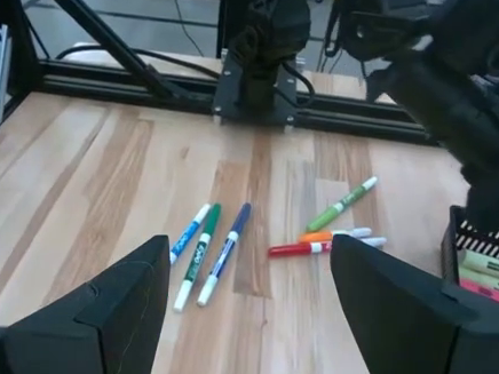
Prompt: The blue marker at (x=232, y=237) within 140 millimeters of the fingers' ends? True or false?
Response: false

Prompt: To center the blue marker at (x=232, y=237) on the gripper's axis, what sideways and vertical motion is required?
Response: right 8 millimeters, then down 142 millimeters

